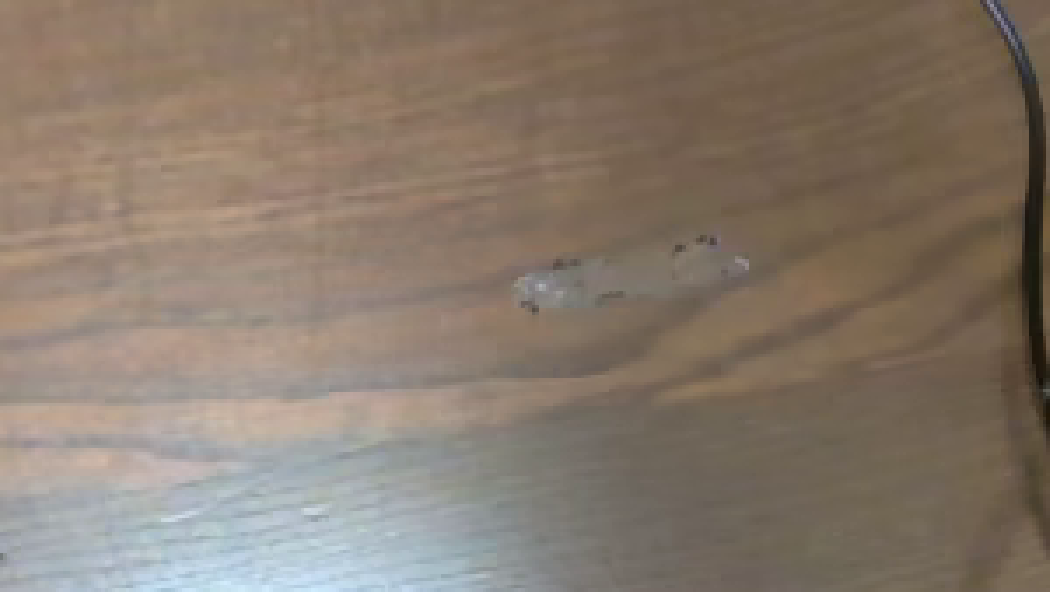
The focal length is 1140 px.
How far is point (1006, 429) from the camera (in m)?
0.40
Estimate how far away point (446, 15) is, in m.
0.40
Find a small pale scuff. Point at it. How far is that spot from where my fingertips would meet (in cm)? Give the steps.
Where the fingertips would meet: pixel (484, 566), depth ≈ 9.5 cm
Small pale scuff: pixel (628, 267), depth ≈ 39.5 cm
Forward = object depth - fingertip depth = 39.5 - 9.5 = 30.0 cm
Right of the fingertips ≈ 4.9 cm
Down from the fingertips ≈ 0.6 cm
Distance = √(forward² + right² + down²) = √(30.0² + 4.9² + 0.6²) = 30.4 cm
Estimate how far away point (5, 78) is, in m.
0.39
